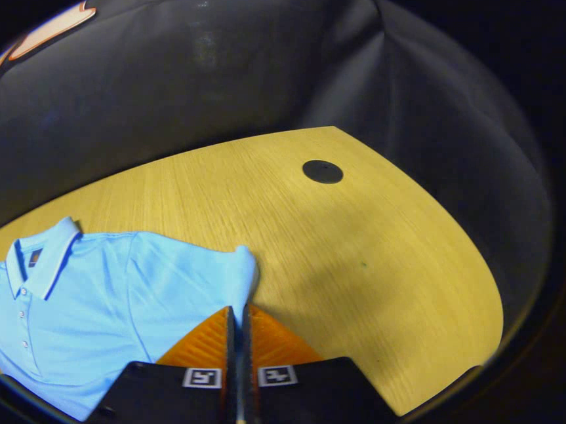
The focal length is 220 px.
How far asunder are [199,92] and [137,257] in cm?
26.1

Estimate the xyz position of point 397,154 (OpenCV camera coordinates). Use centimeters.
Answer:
(38.3, -20.8, 58.6)

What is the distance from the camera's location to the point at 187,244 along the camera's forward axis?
0.544 feet

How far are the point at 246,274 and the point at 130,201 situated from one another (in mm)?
178

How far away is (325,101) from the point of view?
383 millimetres

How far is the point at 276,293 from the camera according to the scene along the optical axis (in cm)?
14.9

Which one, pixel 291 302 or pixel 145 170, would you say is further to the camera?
pixel 145 170

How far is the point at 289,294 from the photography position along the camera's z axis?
0.15 metres

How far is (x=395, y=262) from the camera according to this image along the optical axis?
6.99 inches

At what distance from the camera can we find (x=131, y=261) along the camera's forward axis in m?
0.15

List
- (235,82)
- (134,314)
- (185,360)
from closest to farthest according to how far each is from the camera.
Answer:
(185,360) → (134,314) → (235,82)

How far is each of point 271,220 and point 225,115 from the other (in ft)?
0.72

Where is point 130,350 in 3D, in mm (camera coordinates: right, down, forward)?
(-107, 120, 91)

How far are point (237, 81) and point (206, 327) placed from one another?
0.34 m

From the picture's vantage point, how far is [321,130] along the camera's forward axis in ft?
1.18

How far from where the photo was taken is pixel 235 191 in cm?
22.6

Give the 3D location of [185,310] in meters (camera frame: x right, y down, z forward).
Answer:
(-0.069, 0.085, 0.128)

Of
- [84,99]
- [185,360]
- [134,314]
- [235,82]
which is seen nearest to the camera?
[185,360]

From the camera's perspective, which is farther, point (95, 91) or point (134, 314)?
point (95, 91)

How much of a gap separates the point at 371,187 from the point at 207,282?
0.23 m

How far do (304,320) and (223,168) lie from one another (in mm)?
217

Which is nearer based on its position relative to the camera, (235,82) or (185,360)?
(185,360)

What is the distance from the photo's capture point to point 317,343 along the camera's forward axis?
12.3 cm
